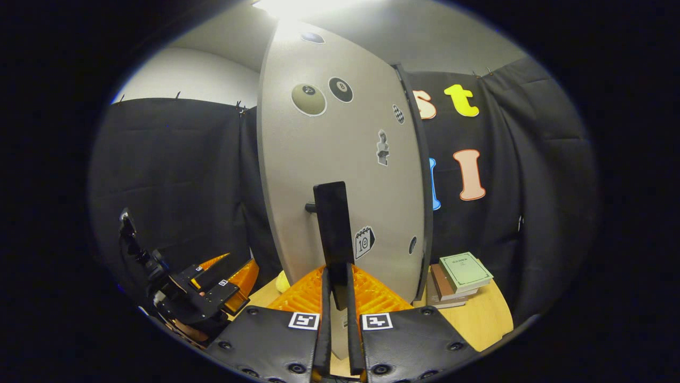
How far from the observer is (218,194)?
2.559 ft

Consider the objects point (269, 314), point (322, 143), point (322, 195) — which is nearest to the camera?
point (269, 314)

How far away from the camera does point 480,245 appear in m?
0.694

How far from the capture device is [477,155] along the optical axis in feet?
2.222

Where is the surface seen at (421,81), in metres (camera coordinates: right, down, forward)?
(0.493, -0.756, 0.742)

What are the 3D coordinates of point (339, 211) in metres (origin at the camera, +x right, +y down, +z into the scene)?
(0.000, 0.017, 0.129)

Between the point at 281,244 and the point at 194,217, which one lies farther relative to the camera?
the point at 194,217

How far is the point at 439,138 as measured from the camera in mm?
759

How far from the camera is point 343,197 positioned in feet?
0.430

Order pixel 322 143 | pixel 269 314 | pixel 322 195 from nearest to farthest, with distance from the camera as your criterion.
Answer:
pixel 269 314
pixel 322 195
pixel 322 143

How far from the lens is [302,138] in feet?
0.465

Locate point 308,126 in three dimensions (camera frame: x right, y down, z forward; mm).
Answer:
(-29, -68, 146)

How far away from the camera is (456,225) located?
2.454 feet

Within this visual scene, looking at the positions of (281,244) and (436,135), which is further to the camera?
(436,135)

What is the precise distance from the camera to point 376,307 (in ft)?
0.259

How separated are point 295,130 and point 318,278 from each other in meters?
0.141

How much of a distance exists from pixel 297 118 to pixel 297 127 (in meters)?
0.011

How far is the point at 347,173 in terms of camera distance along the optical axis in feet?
0.592

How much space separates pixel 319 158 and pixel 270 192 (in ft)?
0.194

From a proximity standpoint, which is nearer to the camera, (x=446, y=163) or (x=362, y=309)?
(x=362, y=309)

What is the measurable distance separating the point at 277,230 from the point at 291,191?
0.121 ft

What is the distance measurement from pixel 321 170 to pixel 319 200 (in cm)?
4.6

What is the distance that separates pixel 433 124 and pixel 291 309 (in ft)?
3.277
